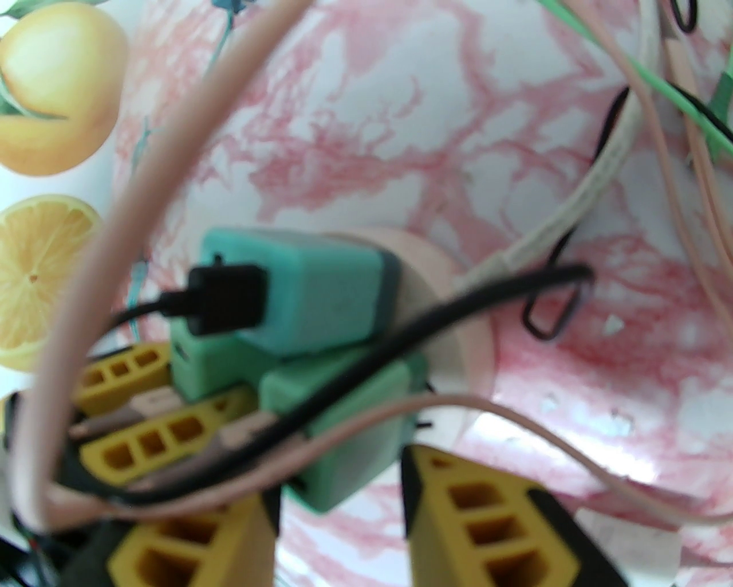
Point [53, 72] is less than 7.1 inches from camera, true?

nope

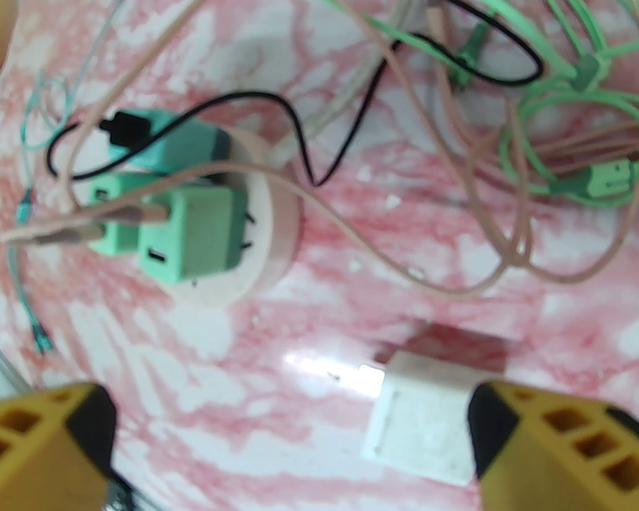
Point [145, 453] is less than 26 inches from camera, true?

yep

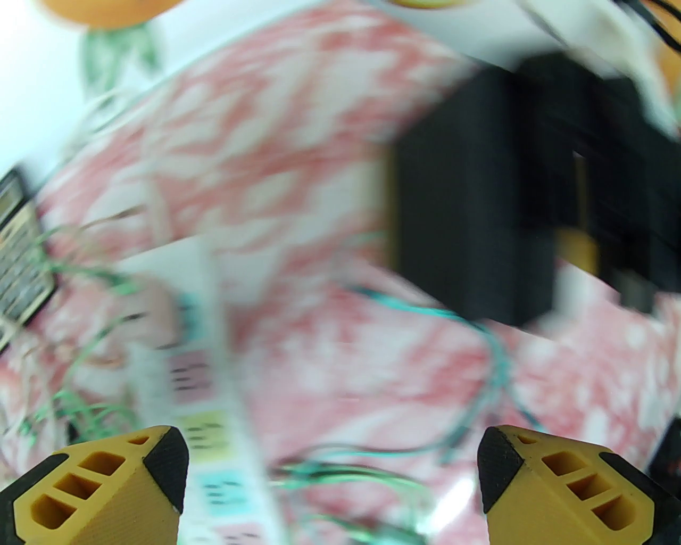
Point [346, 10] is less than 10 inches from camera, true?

nope

